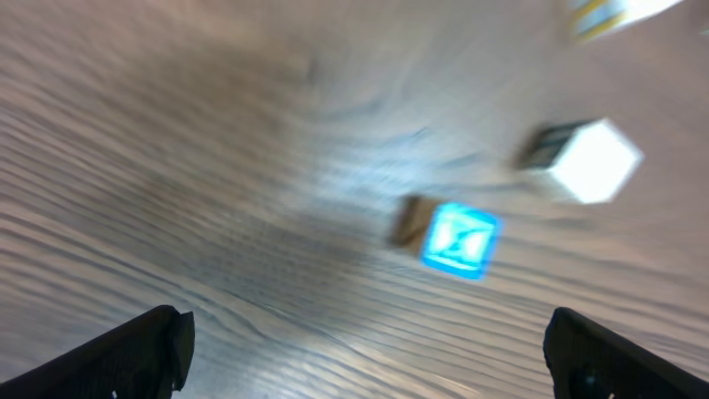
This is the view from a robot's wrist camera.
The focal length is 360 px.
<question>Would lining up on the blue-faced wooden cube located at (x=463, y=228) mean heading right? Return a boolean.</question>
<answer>true</answer>
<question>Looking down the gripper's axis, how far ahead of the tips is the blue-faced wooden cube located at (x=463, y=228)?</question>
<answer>approx. 7.5 centimeters</answer>
